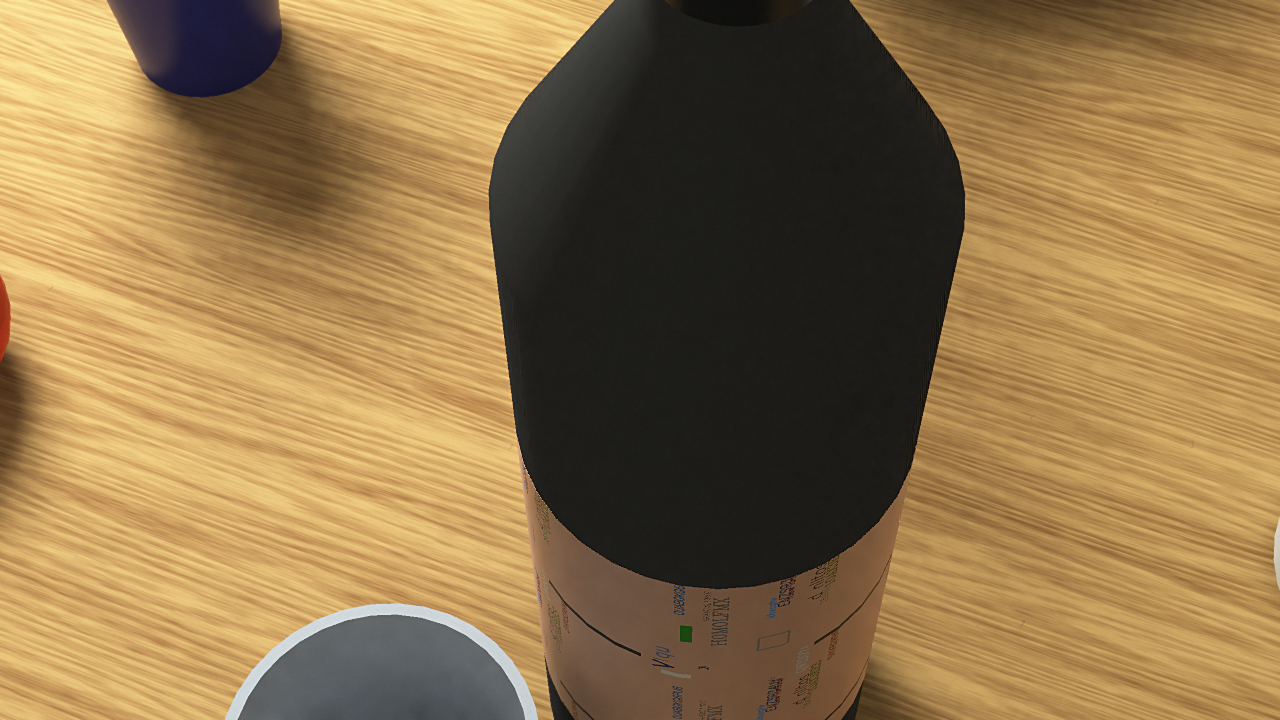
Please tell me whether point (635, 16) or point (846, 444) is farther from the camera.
Point (846, 444)
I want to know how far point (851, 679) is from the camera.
49.4 cm
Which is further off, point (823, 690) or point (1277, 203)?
Point (1277, 203)
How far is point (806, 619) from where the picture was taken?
43.2 cm
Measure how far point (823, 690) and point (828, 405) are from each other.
14.5 cm
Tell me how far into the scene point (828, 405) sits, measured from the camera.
35.2 cm
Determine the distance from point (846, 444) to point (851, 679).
14.2 cm
